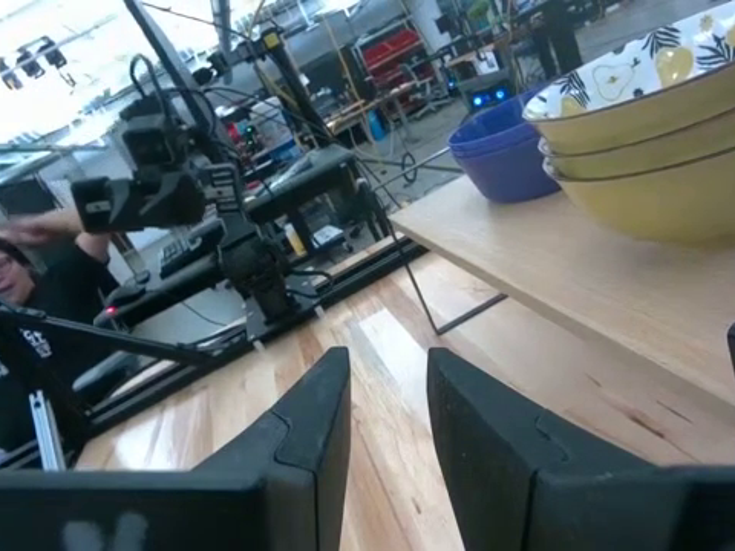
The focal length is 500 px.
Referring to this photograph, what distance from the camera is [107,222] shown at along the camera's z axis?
535 millimetres

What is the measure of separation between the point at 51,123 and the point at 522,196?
14.478 ft

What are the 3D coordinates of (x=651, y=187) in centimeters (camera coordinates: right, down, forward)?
(10.7, -3.3, 19.2)

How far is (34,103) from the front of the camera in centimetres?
367.3

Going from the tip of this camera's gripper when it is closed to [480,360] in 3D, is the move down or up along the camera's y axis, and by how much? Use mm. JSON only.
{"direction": "down", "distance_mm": 64}

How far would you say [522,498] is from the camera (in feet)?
0.206

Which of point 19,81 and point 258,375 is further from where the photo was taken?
point 19,81

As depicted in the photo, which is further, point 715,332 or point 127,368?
point 127,368

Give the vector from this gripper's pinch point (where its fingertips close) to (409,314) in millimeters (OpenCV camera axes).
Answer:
(49, 32, 541)

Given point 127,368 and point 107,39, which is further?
point 107,39

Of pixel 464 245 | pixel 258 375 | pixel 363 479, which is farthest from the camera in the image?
pixel 258 375

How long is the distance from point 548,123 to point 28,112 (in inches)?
179.53

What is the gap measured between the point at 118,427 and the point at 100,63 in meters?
3.931

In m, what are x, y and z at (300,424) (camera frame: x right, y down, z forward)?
(-0.009, 0.021, 0.069)

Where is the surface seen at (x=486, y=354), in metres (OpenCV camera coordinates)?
(0.116, 0.078, 0.496)

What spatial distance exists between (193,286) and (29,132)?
350.6 centimetres

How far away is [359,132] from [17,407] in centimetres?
371.9

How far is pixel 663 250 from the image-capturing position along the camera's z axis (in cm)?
23.4

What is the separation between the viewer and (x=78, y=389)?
76.7cm

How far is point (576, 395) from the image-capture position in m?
0.394

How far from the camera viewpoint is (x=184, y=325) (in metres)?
1.097

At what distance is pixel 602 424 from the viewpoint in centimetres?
35.7

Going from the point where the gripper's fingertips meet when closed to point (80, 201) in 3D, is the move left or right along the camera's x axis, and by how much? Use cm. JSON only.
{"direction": "left", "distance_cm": 32.1}

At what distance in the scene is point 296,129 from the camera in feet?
5.457

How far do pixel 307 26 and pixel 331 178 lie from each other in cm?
310.8

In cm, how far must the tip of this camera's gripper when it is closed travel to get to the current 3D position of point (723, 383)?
11.8

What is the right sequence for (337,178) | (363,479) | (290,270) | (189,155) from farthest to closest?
(337,178)
(290,270)
(189,155)
(363,479)
